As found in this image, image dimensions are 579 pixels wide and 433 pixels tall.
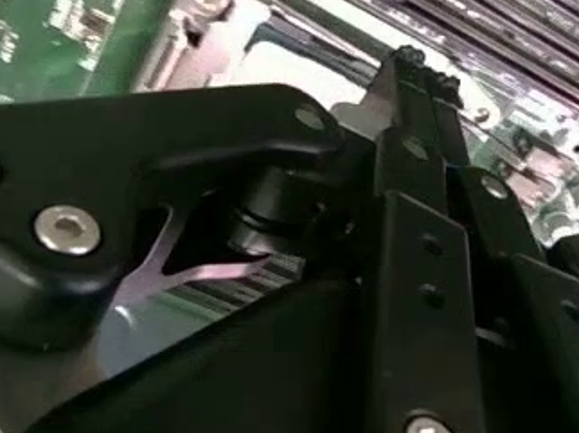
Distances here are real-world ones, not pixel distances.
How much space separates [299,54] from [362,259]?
10.4cm

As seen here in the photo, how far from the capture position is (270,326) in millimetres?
79

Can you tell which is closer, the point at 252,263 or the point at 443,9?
the point at 252,263

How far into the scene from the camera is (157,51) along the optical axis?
0.190 meters

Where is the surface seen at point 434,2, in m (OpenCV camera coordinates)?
(0.037, -0.055, 0.176)

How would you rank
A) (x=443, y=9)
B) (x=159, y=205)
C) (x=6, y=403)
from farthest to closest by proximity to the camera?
(x=443, y=9)
(x=159, y=205)
(x=6, y=403)

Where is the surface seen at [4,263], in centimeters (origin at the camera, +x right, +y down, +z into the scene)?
(-2.6, 0.4, 7.0)

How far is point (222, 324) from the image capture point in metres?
0.079

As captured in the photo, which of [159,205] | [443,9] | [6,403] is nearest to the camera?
[6,403]

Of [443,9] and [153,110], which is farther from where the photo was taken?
[443,9]

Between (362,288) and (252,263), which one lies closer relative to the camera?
(362,288)

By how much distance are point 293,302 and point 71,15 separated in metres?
0.138

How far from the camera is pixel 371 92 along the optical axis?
149 mm

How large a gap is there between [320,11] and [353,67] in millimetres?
17

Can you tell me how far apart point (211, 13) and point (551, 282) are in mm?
119

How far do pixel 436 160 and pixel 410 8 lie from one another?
75 millimetres

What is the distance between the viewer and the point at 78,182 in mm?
81

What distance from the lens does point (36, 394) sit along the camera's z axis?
0.234ft

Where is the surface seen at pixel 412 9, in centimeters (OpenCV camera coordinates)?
(3.1, -5.3, 17.6)

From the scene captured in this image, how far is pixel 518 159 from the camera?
0.668 feet

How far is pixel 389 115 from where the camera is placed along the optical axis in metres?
0.133

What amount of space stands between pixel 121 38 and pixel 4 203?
129 millimetres

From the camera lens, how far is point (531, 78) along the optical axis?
185mm
